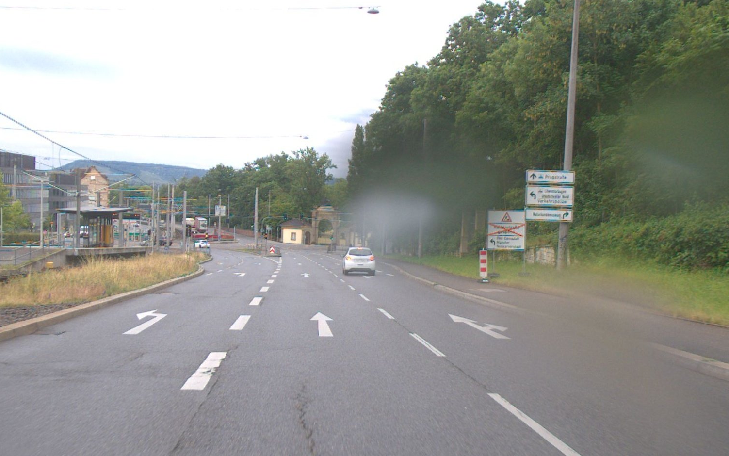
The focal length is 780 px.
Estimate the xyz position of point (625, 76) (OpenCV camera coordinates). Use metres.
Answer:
(13.40, -7.36, 40.78)

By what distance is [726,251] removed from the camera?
23.0 metres

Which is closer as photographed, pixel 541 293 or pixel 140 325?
pixel 140 325

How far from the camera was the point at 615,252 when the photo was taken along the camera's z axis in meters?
31.5

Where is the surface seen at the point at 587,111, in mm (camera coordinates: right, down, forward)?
(11524, -5723, 41063)

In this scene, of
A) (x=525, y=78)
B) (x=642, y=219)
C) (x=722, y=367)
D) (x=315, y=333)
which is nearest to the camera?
(x=722, y=367)

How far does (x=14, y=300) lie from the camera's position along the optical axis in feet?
65.3

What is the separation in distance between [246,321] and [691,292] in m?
11.1

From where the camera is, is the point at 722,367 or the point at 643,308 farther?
the point at 643,308

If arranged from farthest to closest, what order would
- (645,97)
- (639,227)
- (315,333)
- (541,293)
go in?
(645,97)
(639,227)
(541,293)
(315,333)

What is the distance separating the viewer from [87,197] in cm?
5892

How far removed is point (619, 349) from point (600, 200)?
26009mm

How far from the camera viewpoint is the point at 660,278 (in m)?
22.8

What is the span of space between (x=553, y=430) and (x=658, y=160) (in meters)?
30.1

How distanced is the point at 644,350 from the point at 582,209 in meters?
27.8

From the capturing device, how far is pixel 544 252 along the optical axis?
40944 mm

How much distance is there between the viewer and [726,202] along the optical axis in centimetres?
2620

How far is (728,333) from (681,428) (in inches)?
291

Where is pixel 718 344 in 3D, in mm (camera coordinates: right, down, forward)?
(5366, 1680, 12010)

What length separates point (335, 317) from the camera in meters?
17.3

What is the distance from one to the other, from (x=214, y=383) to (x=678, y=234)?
21124 millimetres

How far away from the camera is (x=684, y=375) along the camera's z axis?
10059 mm

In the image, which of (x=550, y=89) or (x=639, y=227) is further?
(x=550, y=89)
